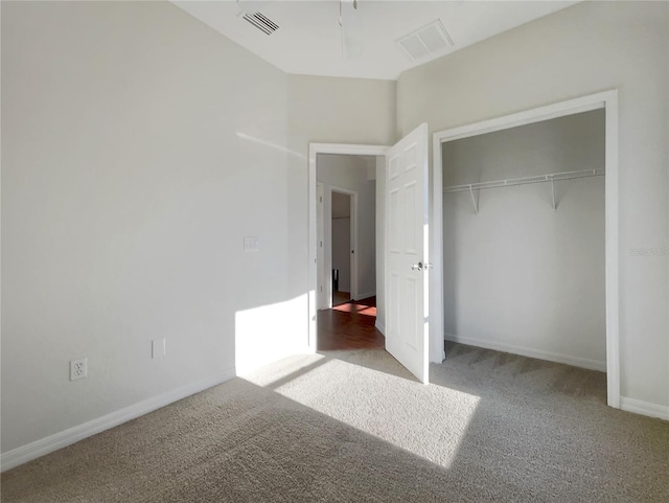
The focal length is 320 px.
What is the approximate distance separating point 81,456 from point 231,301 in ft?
4.03

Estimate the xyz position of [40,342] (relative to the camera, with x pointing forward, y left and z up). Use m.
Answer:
(1.62, 1.50, -0.46)

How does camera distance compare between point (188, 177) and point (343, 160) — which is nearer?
point (188, 177)

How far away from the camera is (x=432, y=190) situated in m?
2.86

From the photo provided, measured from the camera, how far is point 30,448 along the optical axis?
1581mm

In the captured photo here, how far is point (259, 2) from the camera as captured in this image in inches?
66.2

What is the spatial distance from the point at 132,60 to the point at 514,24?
269 centimetres

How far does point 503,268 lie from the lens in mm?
3162

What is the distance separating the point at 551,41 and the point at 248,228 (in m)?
2.66

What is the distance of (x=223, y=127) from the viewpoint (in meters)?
2.49

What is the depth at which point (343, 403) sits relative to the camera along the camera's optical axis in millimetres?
2139

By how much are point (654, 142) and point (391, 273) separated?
6.55ft

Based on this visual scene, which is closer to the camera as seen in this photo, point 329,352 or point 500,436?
point 500,436

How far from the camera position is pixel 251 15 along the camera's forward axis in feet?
7.39

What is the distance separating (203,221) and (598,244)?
321 cm

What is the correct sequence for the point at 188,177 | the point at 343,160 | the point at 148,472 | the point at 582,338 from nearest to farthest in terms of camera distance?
the point at 148,472
the point at 188,177
the point at 582,338
the point at 343,160

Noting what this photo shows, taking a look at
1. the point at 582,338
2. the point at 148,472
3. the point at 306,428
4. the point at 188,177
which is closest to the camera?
the point at 148,472

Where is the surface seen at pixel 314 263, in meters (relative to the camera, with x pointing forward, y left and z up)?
(3.15, 0.20, -0.11)

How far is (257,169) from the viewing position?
2764 millimetres

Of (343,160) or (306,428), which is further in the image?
(343,160)

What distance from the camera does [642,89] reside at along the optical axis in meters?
1.96

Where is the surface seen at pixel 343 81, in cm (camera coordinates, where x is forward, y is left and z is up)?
(314, -9, 168)

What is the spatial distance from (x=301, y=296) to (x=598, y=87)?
9.05 ft
